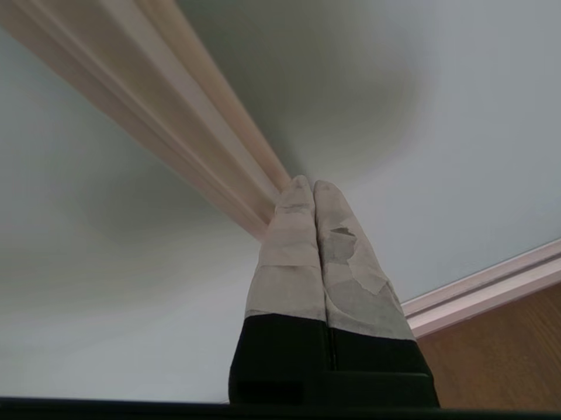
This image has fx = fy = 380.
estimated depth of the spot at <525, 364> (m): 0.653
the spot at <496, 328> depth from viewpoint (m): 0.679
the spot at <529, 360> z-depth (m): 0.655
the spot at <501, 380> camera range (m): 0.649
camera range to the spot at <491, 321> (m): 0.684
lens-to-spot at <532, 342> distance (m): 0.664
